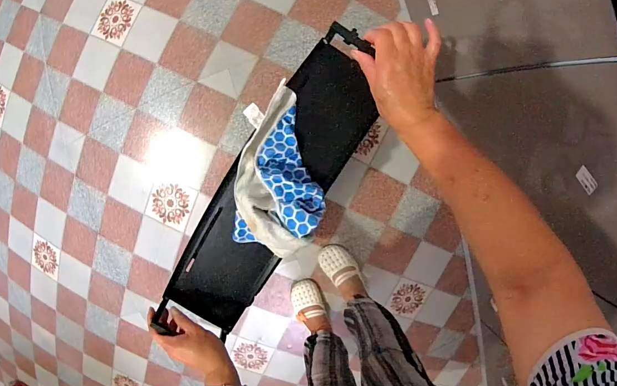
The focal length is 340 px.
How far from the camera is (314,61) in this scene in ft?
1.550

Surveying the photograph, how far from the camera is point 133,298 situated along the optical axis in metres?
1.053

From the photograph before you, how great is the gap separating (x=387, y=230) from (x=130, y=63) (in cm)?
96.5

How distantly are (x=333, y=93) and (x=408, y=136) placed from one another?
211mm

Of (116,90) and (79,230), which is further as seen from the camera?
(79,230)

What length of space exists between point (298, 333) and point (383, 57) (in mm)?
971

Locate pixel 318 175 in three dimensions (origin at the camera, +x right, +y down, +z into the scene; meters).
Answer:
(0.016, -0.029, 0.572)

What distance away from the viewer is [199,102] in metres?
0.930

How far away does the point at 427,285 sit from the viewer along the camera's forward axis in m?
1.136

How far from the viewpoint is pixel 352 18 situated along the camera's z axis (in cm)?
90.1

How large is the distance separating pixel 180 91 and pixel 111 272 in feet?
2.144

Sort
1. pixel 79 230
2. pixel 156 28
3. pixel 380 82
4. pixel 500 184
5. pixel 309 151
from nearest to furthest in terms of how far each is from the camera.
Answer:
pixel 500 184
pixel 380 82
pixel 309 151
pixel 156 28
pixel 79 230

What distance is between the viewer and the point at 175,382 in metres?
1.139

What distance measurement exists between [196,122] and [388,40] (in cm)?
72.9

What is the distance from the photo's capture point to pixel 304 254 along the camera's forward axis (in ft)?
3.441

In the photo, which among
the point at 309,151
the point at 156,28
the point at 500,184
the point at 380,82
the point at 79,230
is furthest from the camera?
the point at 79,230

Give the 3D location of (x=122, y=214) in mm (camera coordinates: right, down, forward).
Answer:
(-607, 70, 995)

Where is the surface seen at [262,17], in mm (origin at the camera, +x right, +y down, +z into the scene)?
(-147, -498, 886)

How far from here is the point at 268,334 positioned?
3.695 feet

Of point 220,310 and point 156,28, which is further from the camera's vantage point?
point 156,28

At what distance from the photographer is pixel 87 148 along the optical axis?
93.4cm

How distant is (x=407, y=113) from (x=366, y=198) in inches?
26.86
